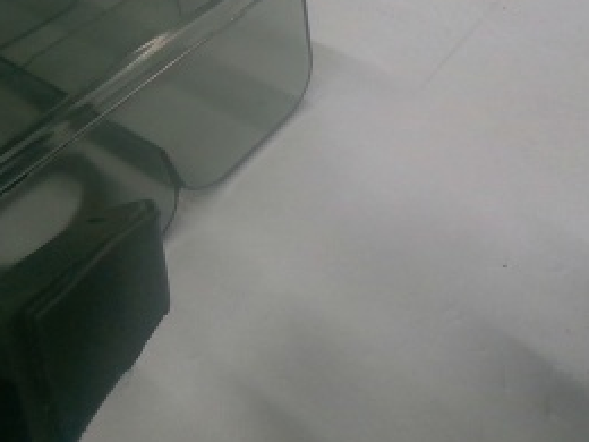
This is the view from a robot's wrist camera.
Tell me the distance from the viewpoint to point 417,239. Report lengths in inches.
5.1 inches.

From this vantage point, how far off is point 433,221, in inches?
5.2 inches.

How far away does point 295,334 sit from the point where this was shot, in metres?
0.120 metres.

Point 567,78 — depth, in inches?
6.2 inches.

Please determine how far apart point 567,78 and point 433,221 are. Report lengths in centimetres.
7.9 centimetres.

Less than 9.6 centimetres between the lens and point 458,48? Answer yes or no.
No.

